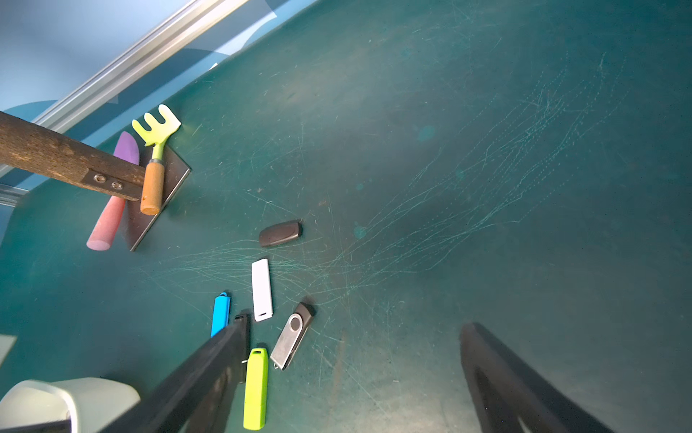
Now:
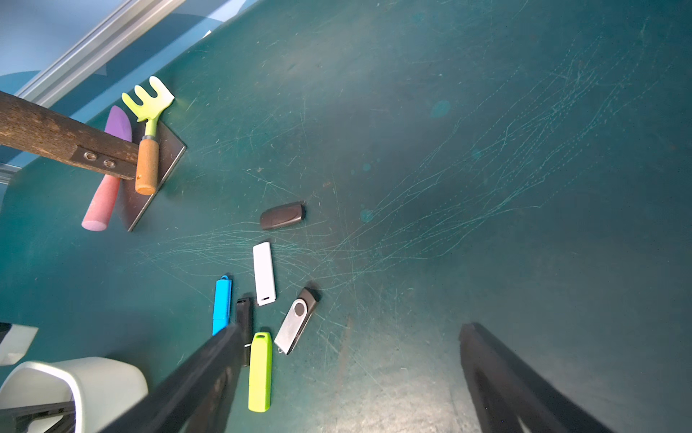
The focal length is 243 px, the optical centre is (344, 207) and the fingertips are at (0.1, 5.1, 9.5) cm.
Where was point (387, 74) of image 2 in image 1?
[378, 102]
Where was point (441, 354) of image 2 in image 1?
[432, 365]
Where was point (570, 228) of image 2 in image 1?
[547, 241]
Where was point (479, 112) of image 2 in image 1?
[461, 136]
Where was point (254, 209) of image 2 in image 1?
[254, 227]
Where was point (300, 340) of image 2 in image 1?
[295, 355]
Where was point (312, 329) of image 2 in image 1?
[307, 344]
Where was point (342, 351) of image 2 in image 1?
[336, 366]
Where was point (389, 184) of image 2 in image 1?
[381, 203]
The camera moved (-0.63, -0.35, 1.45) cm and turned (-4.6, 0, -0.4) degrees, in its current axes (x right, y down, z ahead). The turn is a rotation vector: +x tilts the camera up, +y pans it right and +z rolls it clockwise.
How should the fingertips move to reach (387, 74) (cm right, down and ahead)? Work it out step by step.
Same point in image 1: (378, 102)
Lens distortion: small
Corrected for the turn = (378, 102) rotated by (4.6, 0, 0.4) degrees = (380, 78)
Parallax in x = 380 - 387 = -7 px, too small to triangulate
Depth by eye ≈ 27.2 cm
Right of the camera ≈ 4.8 cm
Down from the camera ≈ -13.8 cm
From the fingertips = (right, down, depth) - fingertips = (4.8, -13.8, 27.2) - (0.1, 5.1, 9.5) = (4.7, -18.9, 17.7) cm
Between the fingers? no
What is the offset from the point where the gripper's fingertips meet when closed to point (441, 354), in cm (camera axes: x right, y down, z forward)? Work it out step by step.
Same point in image 1: (432, 365)
Lens distortion: small
Corrected for the turn = (432, 365) rotated by (4.6, 0, 0.4) degrees = (427, 339)
Parallax in y = 339 - 354 = -15 px
Pixels from centre = 339 - 207 = 132 px
Depth = (focal length * move down - pixels from centre * move ahead) / parallax = (243 * (-0.35) - 132 * 1.45) / (-15) = (-85.05 - 191.4) / (-15) = -276.45 / (-15) = 18.4 cm
Right of the camera ≈ 7.3 cm
Down from the camera ≈ 10.4 cm
From the fingertips = (right, down, depth) - fingertips = (7.3, 10.4, 18.4) - (0.1, 5.1, 9.5) = (7.2, 5.3, 8.9) cm
Between the fingers? no
